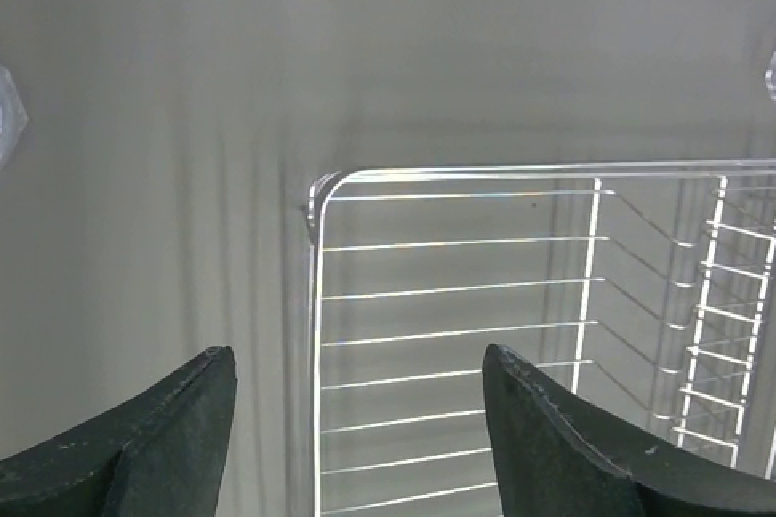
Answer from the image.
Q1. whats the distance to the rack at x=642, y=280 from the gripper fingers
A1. 390 mm

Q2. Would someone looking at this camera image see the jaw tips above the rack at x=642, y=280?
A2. no

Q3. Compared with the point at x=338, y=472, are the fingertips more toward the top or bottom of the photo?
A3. top

